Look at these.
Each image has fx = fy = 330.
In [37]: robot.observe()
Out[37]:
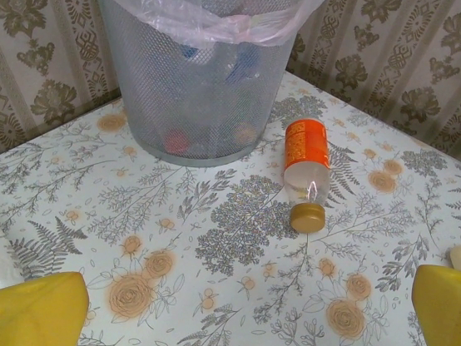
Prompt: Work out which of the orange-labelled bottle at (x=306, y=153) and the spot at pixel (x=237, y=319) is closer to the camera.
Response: The spot at pixel (x=237, y=319)

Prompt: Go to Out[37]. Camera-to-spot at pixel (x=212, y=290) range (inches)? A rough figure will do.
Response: 13 inches

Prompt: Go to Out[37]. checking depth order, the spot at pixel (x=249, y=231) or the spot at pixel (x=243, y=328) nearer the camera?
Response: The spot at pixel (x=243, y=328)

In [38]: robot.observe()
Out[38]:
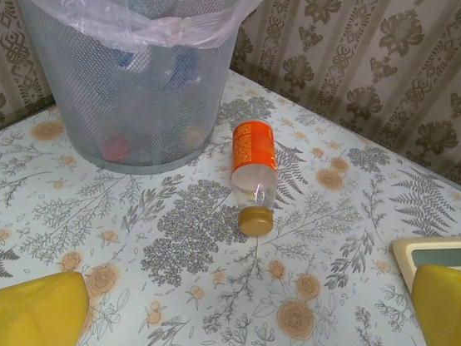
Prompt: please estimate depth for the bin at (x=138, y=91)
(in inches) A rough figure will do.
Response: 13 inches

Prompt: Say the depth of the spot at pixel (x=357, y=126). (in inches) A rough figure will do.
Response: 25 inches

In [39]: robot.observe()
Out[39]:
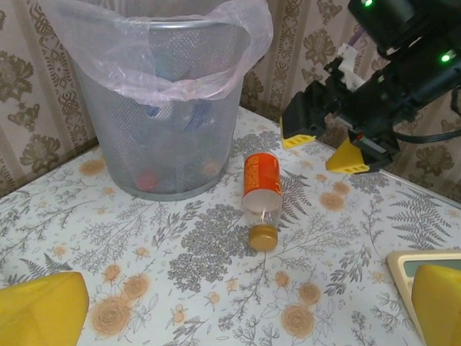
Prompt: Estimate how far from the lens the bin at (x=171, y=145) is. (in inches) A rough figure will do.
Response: 17 inches

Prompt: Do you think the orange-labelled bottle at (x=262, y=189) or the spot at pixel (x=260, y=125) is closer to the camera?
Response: The orange-labelled bottle at (x=262, y=189)

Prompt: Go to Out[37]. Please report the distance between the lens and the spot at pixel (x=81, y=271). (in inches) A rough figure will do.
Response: 13 inches

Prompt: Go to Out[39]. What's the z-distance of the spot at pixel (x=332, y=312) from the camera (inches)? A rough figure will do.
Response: 16 inches

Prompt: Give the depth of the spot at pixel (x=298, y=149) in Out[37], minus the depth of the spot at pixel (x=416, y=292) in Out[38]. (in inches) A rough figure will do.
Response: 13 inches

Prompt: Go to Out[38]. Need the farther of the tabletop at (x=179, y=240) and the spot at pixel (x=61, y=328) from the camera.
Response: The tabletop at (x=179, y=240)

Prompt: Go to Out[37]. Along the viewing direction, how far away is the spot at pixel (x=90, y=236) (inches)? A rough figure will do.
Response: 14 inches

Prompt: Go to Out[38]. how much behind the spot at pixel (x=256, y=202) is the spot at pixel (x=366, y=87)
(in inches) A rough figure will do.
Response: 8 inches

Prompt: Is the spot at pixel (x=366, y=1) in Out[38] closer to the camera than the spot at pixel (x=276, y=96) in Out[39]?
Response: Yes

